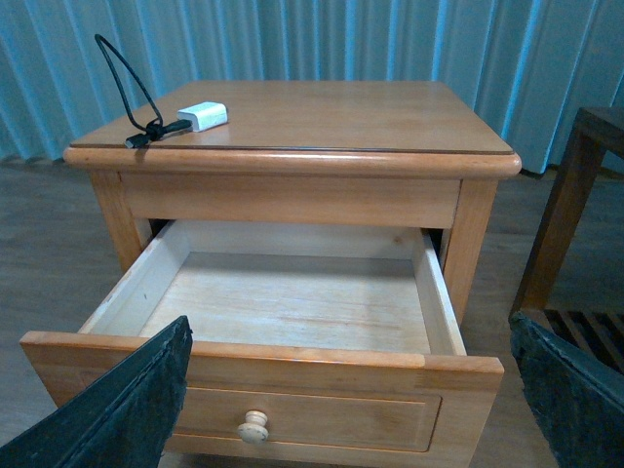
between the spot at (552, 76) and the charger at (203, 116) which is further from camera
Reply in plain English.
=> The spot at (552, 76) is the more distant one.
Please compare the spot at (380, 266) and the spot at (210, 218) and say which is nearer to the camera. Reply in plain English.
=> The spot at (210, 218) is closer to the camera.
Give me the range from the camera to the spot at (368, 416). Reply in plain English.
=> Approximately 31.3 centimetres.
What is the depth separation between the spot at (36, 350) and the spot at (201, 43), the farther of the two? Reply in plain English.
=> 112.0 centimetres farther.
Say the depth of the spot at (372, 250). Reply in plain English.
=> About 55.9 centimetres from the camera.
Straight-line distance, the spot at (368, 416) to the charger at (203, 116)? Reply in plain English.
=> It's about 35.9 centimetres.
